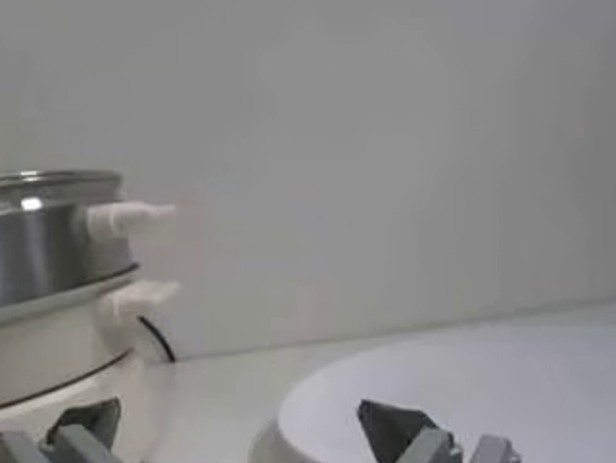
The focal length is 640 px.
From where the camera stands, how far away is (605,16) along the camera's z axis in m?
0.753

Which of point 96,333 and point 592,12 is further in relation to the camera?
point 592,12

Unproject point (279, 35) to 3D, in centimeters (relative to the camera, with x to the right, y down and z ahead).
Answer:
(-3.6, -22.3, 74.5)

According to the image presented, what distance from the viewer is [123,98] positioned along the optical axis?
747 millimetres

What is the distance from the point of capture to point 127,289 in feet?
1.423

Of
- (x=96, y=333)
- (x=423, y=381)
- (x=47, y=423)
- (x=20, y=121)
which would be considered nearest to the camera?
(x=47, y=423)

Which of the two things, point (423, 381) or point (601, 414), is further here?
point (423, 381)

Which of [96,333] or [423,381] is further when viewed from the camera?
[423,381]

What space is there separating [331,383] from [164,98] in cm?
40.4

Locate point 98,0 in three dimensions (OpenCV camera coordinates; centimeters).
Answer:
(-24.7, -27.1, 73.6)

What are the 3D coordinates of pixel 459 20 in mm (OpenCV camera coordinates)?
(163, -232, 749)

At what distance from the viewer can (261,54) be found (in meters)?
0.747

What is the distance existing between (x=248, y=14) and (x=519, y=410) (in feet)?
1.677

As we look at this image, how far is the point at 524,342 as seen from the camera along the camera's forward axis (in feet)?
2.031

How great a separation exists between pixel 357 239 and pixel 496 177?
0.169 metres

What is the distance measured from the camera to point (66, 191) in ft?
1.291

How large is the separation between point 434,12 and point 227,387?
469 mm

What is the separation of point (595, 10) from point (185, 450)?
2.076ft

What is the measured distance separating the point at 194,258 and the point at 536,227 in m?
0.398

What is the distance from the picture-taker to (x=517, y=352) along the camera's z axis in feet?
1.956

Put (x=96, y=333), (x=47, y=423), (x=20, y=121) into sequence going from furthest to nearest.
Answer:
1. (x=20, y=121)
2. (x=96, y=333)
3. (x=47, y=423)

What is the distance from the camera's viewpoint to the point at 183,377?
69.8 cm

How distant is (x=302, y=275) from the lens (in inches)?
30.44
